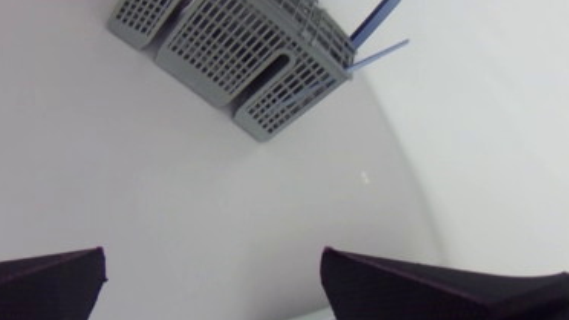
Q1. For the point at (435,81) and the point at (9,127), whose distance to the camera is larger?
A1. the point at (435,81)

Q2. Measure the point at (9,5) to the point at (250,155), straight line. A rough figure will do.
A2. 279 mm

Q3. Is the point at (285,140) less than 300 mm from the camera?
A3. no

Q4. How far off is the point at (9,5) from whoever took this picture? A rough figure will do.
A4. 215 mm

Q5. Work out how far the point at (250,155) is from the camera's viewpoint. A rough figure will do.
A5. 350 mm

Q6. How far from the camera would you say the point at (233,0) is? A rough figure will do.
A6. 269 mm

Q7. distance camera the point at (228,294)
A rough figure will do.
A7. 242 mm

